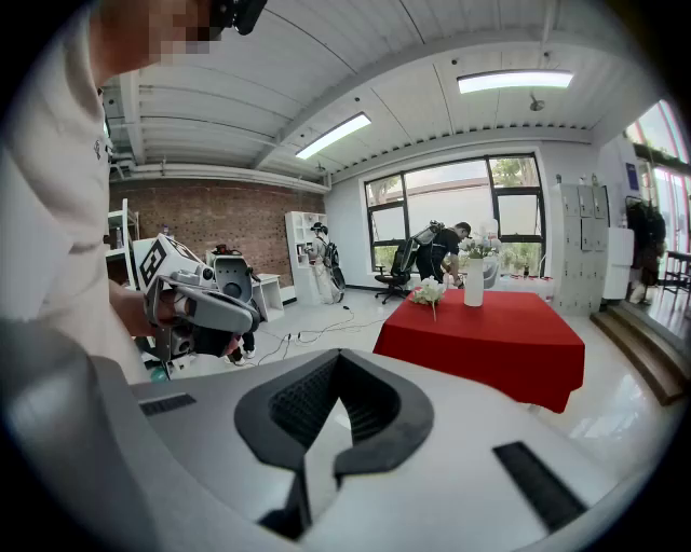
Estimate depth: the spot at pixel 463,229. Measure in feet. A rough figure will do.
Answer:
6
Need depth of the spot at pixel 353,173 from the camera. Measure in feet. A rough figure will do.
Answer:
11
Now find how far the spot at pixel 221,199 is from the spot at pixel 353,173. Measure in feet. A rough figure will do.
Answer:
9
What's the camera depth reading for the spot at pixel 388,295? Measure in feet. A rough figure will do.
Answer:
10
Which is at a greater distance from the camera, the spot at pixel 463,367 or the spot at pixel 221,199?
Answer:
spot at pixel 221,199
